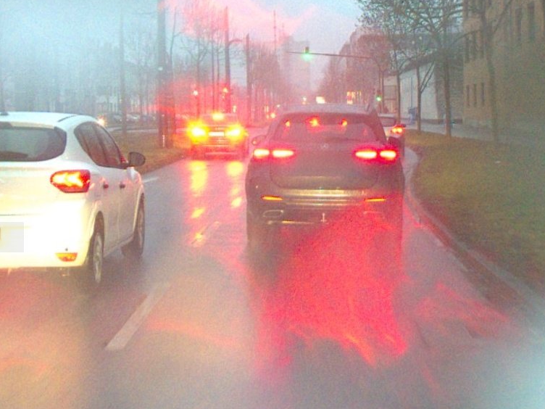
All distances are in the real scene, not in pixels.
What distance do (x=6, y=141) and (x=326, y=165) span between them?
464 cm

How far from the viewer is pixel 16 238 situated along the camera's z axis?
9017 millimetres

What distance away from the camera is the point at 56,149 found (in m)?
9.25

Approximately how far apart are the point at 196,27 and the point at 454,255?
170ft

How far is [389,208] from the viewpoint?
506 inches

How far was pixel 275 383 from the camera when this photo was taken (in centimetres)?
1261

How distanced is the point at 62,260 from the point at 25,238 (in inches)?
12.7

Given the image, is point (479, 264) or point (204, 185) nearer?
point (479, 264)

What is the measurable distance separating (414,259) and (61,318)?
16.2 feet

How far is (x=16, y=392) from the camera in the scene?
354 inches

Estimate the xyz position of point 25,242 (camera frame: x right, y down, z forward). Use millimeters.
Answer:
(-1860, 268, 8993)

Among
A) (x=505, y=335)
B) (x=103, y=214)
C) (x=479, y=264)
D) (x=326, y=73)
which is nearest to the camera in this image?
(x=505, y=335)

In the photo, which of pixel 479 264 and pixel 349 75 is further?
pixel 349 75

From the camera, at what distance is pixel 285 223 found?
12.9 meters

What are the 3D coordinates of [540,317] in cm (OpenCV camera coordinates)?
(196, 79, 857)

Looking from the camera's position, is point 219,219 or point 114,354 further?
point 219,219

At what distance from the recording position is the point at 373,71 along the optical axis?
12856mm

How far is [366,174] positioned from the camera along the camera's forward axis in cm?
1292

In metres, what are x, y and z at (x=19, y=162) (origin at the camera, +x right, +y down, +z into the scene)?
(-1.94, -0.31, 9.07)

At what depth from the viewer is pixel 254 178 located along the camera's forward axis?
1294 cm

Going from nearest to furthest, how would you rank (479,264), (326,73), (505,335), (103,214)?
(505,335)
(103,214)
(479,264)
(326,73)

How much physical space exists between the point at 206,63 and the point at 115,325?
4.42 m

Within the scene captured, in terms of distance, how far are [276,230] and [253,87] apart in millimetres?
1535
